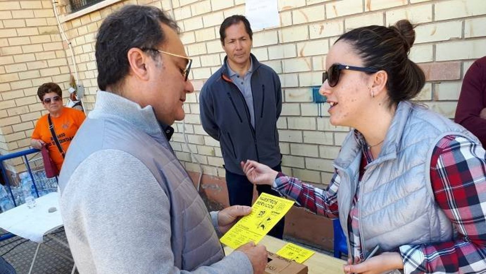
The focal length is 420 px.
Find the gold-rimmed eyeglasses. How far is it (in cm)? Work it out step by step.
Position in the image: (187, 58)
Opposite edges: (141, 48), (190, 70)
Size in pixels = sqrt((190 - 141)^2 + (70 - 48)^2) = 54 px
True size ≈ 13.0 cm
Depth = focal length * true size / size in pixels = 420 * 13.0 / 54 = 101.1 cm
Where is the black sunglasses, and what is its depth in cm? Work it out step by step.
Position in the image: (337, 72)
Opposite edges: (322, 77), (378, 70)
Size in pixels = sqrt((378 - 322)^2 + (77 - 70)^2) = 56 px
True size ≈ 15.5 cm
Depth = focal length * true size / size in pixels = 420 * 15.5 / 56 = 116.2 cm
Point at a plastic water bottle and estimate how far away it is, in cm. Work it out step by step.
Position in the image: (27, 189)
Opposite edges: (23, 172), (31, 208)
Size in pixels = sqrt((31 - 23)^2 + (208 - 172)^2) = 37 px
True size ≈ 25.7 cm
Depth = focal length * true size / size in pixels = 420 * 25.7 / 37 = 291.7 cm
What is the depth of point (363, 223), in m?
1.109
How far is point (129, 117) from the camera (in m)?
0.934
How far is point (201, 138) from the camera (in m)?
2.877
